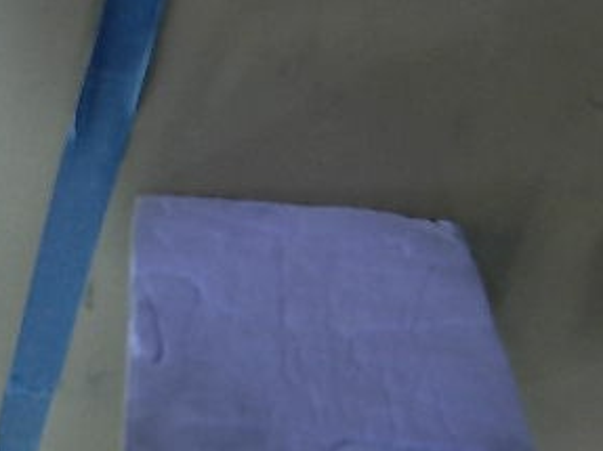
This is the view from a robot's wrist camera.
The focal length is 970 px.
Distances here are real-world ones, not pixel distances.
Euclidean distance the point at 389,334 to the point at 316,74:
0.044 m.
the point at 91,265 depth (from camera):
0.180 m.
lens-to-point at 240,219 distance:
0.169 m.
